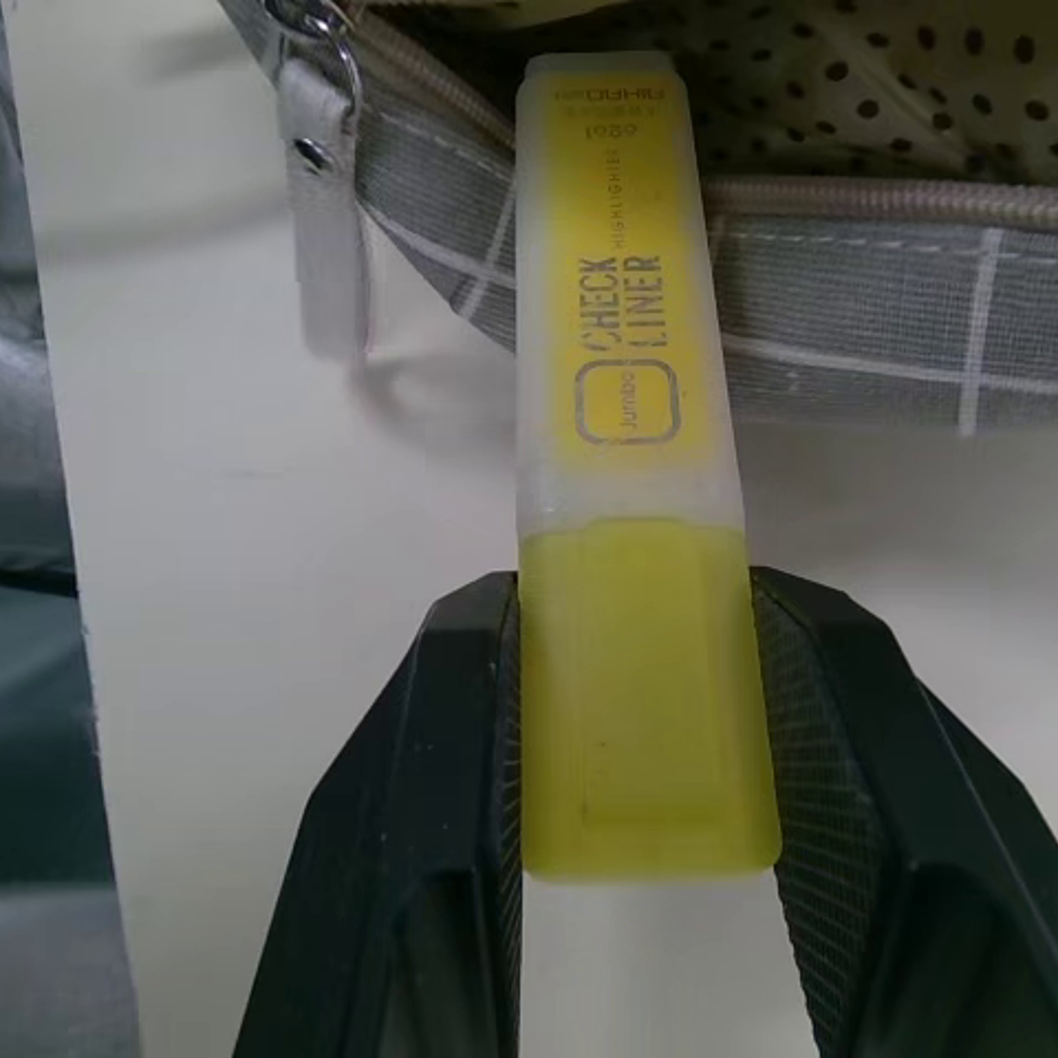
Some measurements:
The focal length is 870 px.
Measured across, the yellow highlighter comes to 2.4cm.
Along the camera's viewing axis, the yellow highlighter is 7.8cm out.
